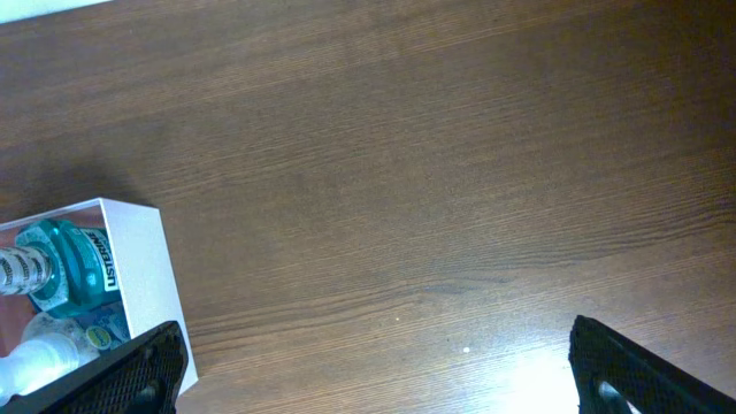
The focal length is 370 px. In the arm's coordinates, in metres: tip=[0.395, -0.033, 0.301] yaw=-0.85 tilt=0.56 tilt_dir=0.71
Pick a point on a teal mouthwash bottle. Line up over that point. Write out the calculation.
Teal mouthwash bottle: at (58, 269)
Spot straight below the gripper: (362, 276)
Gap right in the picture ≈ -0.229 m
Gap up in the picture ≈ 0.009 m
Picture right, in the arm's axes = (cos(yaw), sin(yaw)) = (cos(-0.85), sin(-0.85)) = (0.660, -0.751)
Picture up, in the arm's axes = (-sin(yaw), cos(yaw)) = (0.751, 0.660)
Move = gap right * picture right + gap up * picture up = -0.229 * (0.660, -0.751) + 0.009 * (0.751, 0.660) = (-0.144, 0.178) m
Target = tip + move = (0.395, -0.033) + (-0.144, 0.178) = (0.251, 0.145) m
Distance to move = sqrt((-0.144)^2 + 0.178^2) = 0.229 m
Lined up before moving (within 0.02 m)? 0.229 >= 0.02, so no
